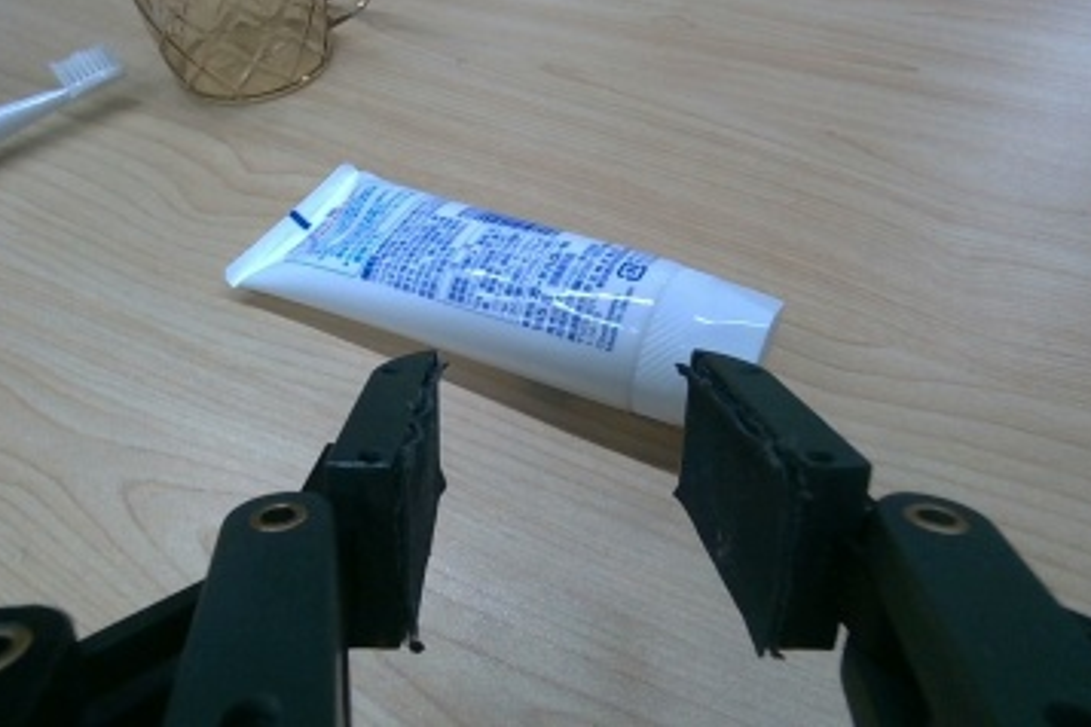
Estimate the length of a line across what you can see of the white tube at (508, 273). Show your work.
True span ≈ 3.8 cm
Edge pixels: (481, 360), (524, 224)
Apparent span = √((524 − 481)² + (360 − 224)²) = 143 px
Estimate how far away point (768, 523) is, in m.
0.076
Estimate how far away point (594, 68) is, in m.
0.277
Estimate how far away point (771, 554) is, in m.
0.075
